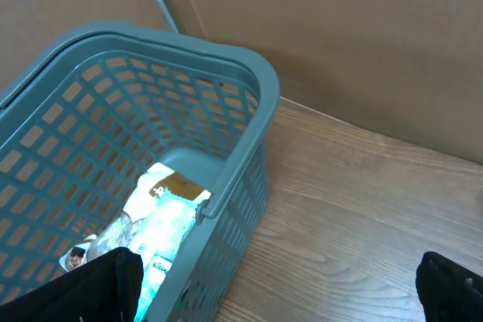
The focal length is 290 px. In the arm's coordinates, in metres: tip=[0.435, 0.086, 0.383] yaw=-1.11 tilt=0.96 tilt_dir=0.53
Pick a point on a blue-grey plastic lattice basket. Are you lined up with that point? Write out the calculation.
Blue-grey plastic lattice basket: pixel (135, 97)
Going straight down, the gripper lands at: (299, 308)
Error right in the image ≈ -0.233 m
Error up in the image ≈ 0.278 m
Image right, in the arm's axes = (cos(yaw), sin(yaw)) = (cos(-1.11), sin(-1.11)) = (0.445, -0.896)
Image up, in the arm's axes = (-sin(yaw), cos(yaw)) = (0.896, 0.445)
Move = error right · image right + error up · image up = -0.233 · (0.445, -0.896) + 0.278 · (0.896, 0.445) = (0.145, 0.332) m
Target = tip + move = (0.435, 0.086) + (0.145, 0.332) = (0.580, 0.418) m
Length of the move = √(0.145² + 0.332²) = 0.362 m
Lined up (within 0.02 m)? 0.362 ≥ 0.02, so no
